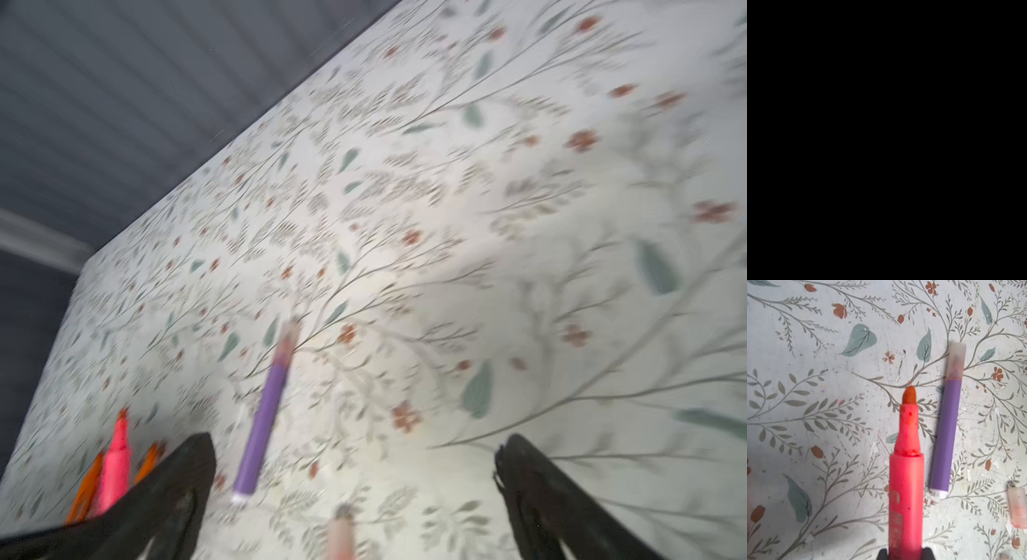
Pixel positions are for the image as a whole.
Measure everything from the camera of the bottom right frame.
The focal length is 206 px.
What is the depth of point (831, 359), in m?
0.15
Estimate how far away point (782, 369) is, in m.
0.14
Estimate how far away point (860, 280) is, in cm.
17.0
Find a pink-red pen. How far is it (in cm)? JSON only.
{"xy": [906, 488], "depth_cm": 8.1}
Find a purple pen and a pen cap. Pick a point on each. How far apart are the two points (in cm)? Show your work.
Purple pen: at (946, 425), depth: about 17.6 cm
Pen cap: at (957, 359), depth: about 18.9 cm
Offset in the image plane: about 5.9 cm
Depth offset = 18.9 - 17.6 = 1.3 cm
Straight-line distance = sqrt(offset in the image plane^2 + depth offset^2) = sqrt(5.9^2 + 1.3^2) = 6.0 cm
